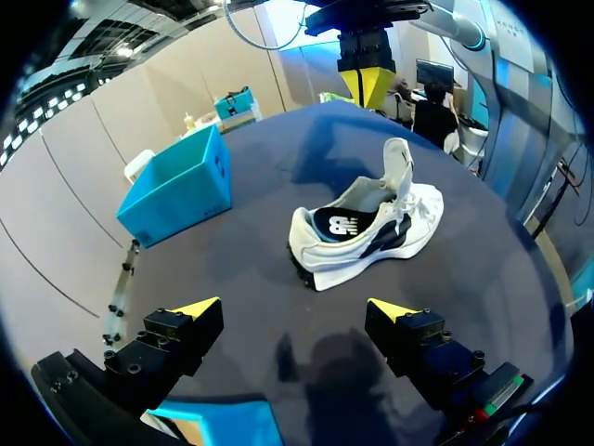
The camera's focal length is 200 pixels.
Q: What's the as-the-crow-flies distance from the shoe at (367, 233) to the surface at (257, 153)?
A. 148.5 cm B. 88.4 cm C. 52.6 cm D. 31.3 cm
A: C
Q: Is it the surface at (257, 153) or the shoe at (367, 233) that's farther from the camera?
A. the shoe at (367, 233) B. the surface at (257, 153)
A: B
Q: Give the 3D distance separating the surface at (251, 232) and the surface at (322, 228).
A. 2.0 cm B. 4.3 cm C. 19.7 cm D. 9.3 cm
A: C
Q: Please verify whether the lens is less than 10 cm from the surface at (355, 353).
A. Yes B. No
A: B
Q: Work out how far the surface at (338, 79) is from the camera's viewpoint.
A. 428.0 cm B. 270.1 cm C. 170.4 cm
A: C
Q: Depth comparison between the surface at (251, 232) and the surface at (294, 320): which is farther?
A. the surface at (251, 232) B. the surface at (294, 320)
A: A
